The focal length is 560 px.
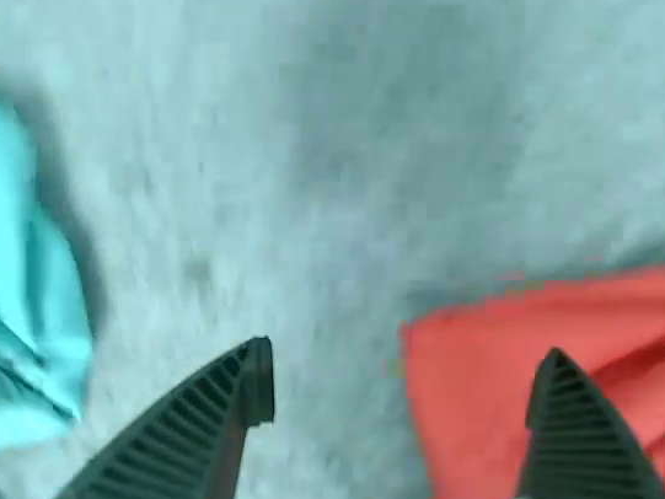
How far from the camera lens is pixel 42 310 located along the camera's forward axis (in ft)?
0.531

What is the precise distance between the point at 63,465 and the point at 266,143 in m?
0.133

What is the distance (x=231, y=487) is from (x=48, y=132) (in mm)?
119

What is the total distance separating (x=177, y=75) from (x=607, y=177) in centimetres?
12.7

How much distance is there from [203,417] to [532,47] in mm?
127

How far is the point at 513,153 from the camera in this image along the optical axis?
0.170m

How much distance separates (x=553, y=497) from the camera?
0.265ft

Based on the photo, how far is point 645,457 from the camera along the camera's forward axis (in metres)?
0.086

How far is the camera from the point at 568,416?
0.320ft

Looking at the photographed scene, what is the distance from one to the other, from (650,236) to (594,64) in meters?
0.055

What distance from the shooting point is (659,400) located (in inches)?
6.80

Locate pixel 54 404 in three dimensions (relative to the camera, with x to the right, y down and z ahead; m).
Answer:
(-0.091, 0.051, 0.178)

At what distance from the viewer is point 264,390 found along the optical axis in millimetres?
114

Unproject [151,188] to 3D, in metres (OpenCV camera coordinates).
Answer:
(-0.055, -0.019, 0.168)

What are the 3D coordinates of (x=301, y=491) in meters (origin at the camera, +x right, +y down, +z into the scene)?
(-0.011, 0.086, 0.199)

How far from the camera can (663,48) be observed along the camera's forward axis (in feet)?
0.505

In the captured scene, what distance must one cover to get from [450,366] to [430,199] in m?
0.053

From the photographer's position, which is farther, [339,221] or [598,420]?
[339,221]

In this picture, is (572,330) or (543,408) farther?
(572,330)

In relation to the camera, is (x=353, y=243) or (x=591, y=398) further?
(x=353, y=243)

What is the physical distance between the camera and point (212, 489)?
8.8 cm
